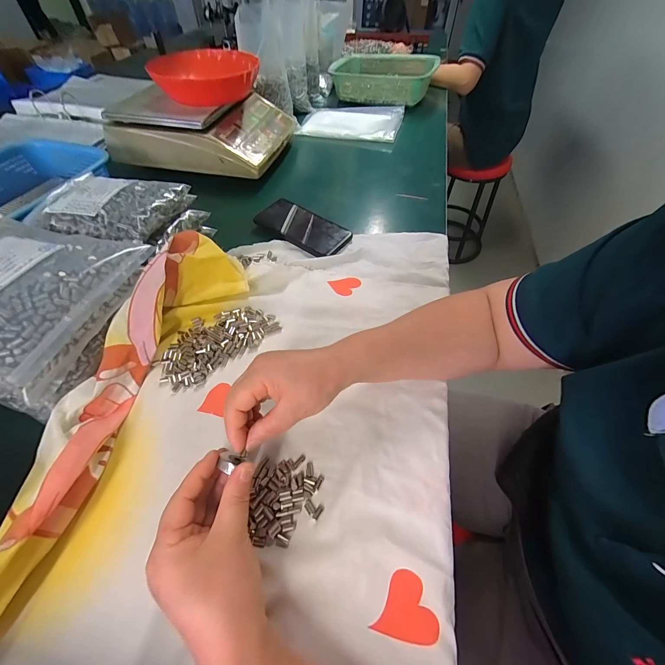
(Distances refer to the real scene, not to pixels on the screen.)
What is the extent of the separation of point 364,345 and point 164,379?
0.769 ft

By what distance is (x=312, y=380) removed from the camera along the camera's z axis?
0.258 m

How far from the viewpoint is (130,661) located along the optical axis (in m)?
0.220

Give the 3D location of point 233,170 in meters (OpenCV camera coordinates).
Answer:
(-0.193, -0.317, 0.609)

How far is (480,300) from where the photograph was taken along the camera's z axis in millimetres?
338

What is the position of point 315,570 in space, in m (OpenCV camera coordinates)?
(-0.013, 0.187, 0.246)

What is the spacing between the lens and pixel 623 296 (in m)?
0.205

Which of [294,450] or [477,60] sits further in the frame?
[477,60]

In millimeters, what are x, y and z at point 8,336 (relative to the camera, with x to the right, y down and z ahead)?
(-278, 3, 267)

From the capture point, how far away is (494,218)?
1.633 meters

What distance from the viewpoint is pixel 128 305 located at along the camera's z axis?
0.351 meters

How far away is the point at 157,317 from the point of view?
0.362m

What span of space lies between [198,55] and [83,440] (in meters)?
0.767

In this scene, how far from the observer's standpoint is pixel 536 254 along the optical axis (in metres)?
1.731

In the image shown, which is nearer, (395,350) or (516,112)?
(395,350)

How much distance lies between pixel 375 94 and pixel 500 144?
71.7 centimetres

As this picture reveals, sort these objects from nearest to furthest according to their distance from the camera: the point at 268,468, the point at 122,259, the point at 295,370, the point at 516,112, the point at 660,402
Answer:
the point at 660,402 → the point at 295,370 → the point at 268,468 → the point at 122,259 → the point at 516,112

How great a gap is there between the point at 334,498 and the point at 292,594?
0.240 feet

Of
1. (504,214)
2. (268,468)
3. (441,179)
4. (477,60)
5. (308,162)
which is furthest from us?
(504,214)

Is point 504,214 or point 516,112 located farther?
point 504,214

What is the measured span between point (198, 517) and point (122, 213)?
0.367 meters

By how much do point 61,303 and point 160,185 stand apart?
0.746ft

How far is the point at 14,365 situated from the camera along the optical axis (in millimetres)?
265
